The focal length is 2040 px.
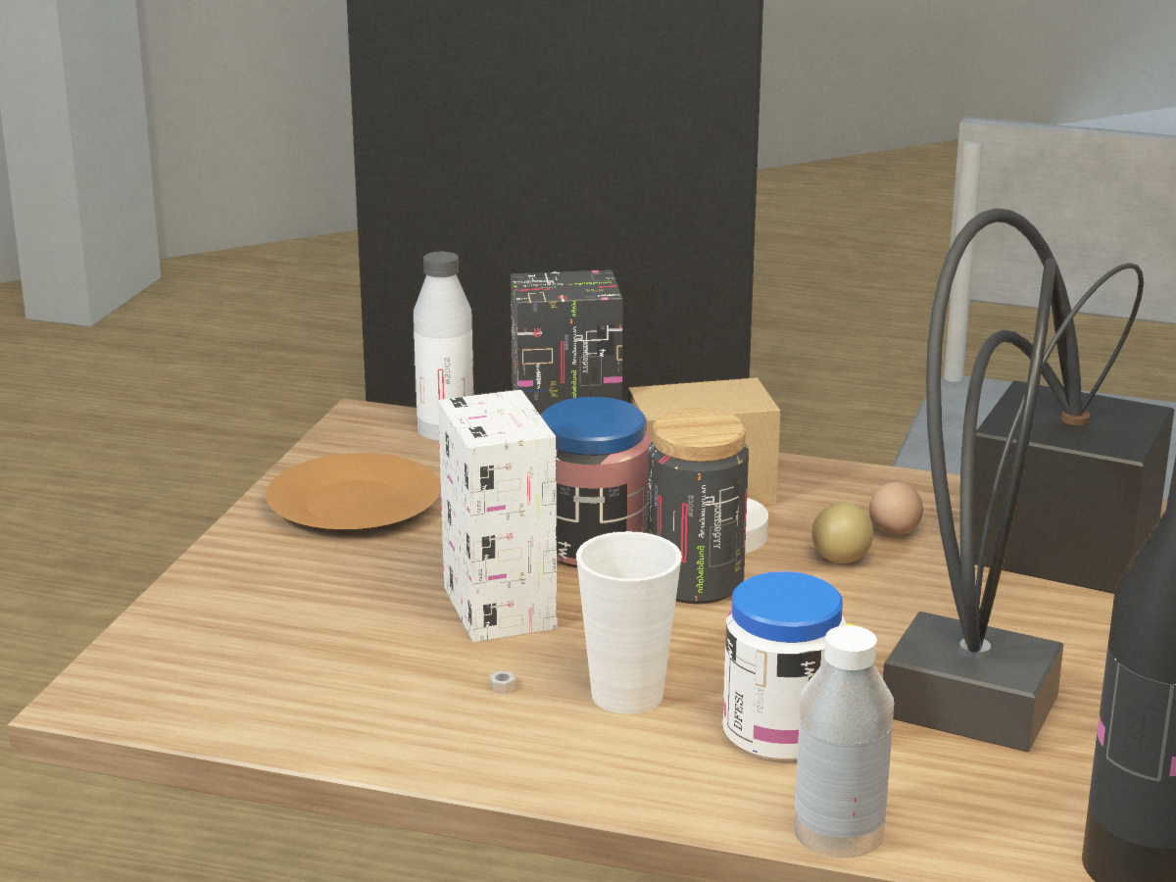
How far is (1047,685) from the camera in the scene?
136.0cm

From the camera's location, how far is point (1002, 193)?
287.0cm

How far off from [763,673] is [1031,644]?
0.674 feet

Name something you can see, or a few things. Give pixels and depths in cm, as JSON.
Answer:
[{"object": "jar", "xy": [774, 658], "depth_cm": 129.9}, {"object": "ball", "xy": [896, 509], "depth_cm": 160.5}]

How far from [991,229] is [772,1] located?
101.65 inches

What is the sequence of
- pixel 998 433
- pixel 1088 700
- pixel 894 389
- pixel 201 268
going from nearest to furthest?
1. pixel 1088 700
2. pixel 998 433
3. pixel 894 389
4. pixel 201 268

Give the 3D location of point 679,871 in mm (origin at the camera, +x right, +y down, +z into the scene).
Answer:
(57, 268, 1267)

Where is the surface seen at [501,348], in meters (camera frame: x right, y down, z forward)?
(-0.160, -0.171, 3.755)

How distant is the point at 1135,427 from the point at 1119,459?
6.1 centimetres

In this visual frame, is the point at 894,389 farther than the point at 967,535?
Yes

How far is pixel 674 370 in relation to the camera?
3672 millimetres

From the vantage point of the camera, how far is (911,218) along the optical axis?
16.844 feet

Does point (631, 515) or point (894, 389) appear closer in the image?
point (631, 515)

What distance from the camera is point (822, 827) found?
123.6 centimetres

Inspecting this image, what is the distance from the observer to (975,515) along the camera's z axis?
1.57m

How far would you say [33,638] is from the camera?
322.1 cm

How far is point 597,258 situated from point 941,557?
2.09 meters

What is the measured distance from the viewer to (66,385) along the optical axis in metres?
4.15
